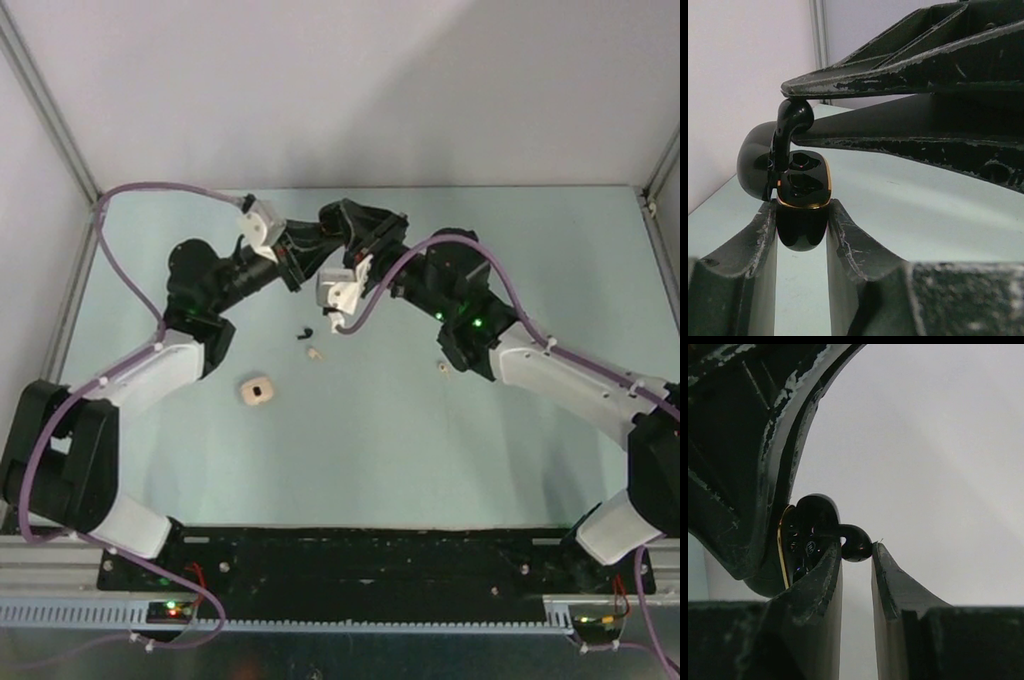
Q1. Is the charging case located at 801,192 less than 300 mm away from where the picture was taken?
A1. yes

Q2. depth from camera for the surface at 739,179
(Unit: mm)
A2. approximately 114 mm

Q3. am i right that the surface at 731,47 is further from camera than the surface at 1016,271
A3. yes

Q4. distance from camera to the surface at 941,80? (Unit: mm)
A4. approximately 102 mm

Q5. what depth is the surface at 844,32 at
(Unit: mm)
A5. approximately 790 mm

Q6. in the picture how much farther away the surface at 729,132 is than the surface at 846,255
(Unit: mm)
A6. approximately 513 mm

